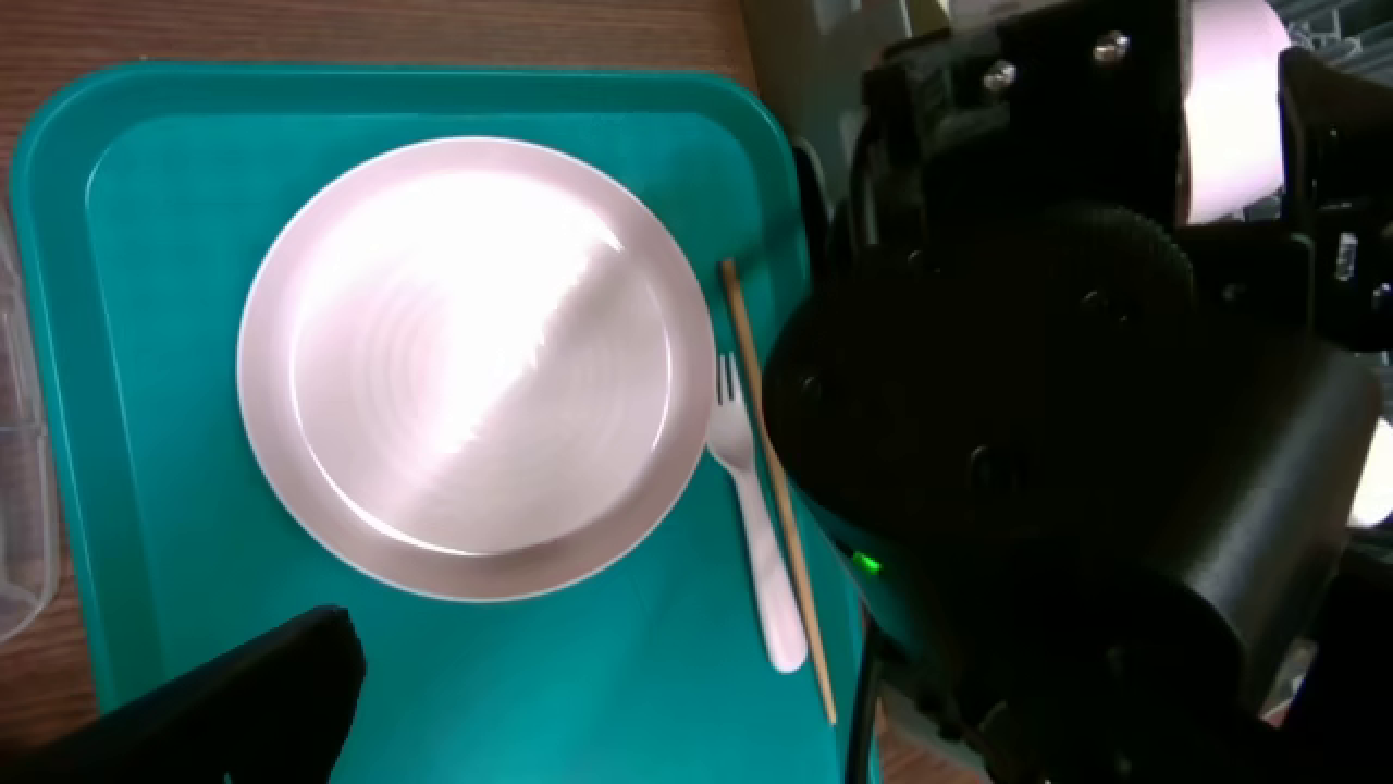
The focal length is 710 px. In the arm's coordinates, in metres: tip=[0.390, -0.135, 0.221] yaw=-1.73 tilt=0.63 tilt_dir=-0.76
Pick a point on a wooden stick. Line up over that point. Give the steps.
Wooden stick: at (728, 264)
Going straight down, the gripper lands at: (494, 497)
Gap right in the picture ≈ 0.104 m
Gap up in the picture ≈ 0.109 m
Picture right, in the arm's axes = (cos(yaw), sin(yaw)) = (cos(-1.73), sin(-1.73)) = (-0.159, -0.987)
Picture up, in the arm's axes = (-sin(yaw), cos(yaw)) = (0.987, -0.159)
Move = gap right · picture right + gap up · picture up = 0.104 · (-0.159, -0.987) + 0.109 · (0.987, -0.159) = (0.091, -0.120) m
Goal = tip + move = (0.390, -0.135) + (0.091, -0.120) = (0.481, -0.255) m
Length of the move = √(0.091² + (-0.120)²) = 0.151 m
Already lined up (within 0.02 m)? 0.151 ≥ 0.02, so no
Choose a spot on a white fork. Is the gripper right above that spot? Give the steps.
White fork: at (728, 434)
Going straight down, the gripper lands at: (494, 497)
Gap right in the picture ≈ 0.105 m
Gap up in the picture ≈ 0.028 m
Picture right, in the arm's axes = (cos(yaw), sin(yaw)) = (cos(-1.73), sin(-1.73)) = (-0.159, -0.987)
Picture up, in the arm's axes = (-sin(yaw), cos(yaw)) = (0.987, -0.159)
Move = gap right · picture right + gap up · picture up = 0.105 · (-0.159, -0.987) + 0.028 · (0.987, -0.159) = (0.011, -0.108) m
Goal = tip + move = (0.390, -0.135) + (0.011, -0.108) = (0.401, -0.243) m
Length of the move = √(0.011² + (-0.108)²) = 0.109 m
Lined up (within 0.02 m)? 0.109 ≥ 0.02, so no
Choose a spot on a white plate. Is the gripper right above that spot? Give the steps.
White plate: at (475, 349)
Going straight down, the gripper lands at: (494, 497)
Gap right in the picture ≈ -0.010 m
Gap up in the picture ≈ 0.062 m
Picture right, in the arm's axes = (cos(yaw), sin(yaw)) = (cos(-1.73), sin(-1.73)) = (-0.159, -0.987)
Picture up, in the arm's axes = (-sin(yaw), cos(yaw)) = (0.987, -0.159)
Move = gap right · picture right + gap up · picture up = -0.010 · (-0.159, -0.987) + 0.062 · (0.987, -0.159) = (0.063, 0.000) m
Goal = tip + move = (0.390, -0.135) + (0.063, 0.000) = (0.453, -0.135) m
Length of the move = √(0.063² + 0.000²) = 0.063 m
Lined up (within 0.02 m)? 0.063 ≥ 0.02, so no
